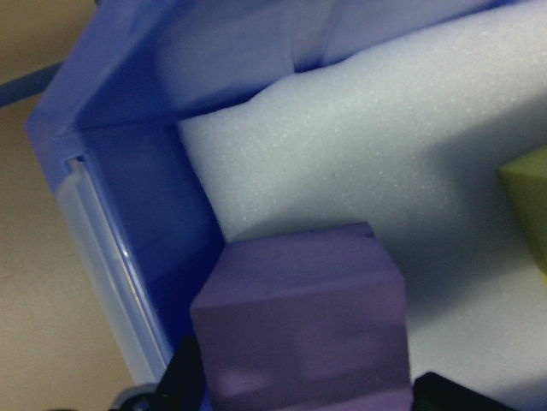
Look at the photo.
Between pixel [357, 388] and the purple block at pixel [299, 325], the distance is 29 millimeters.
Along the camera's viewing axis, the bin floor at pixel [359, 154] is 166 millimeters out.
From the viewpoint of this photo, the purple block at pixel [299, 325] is 121 millimeters away.
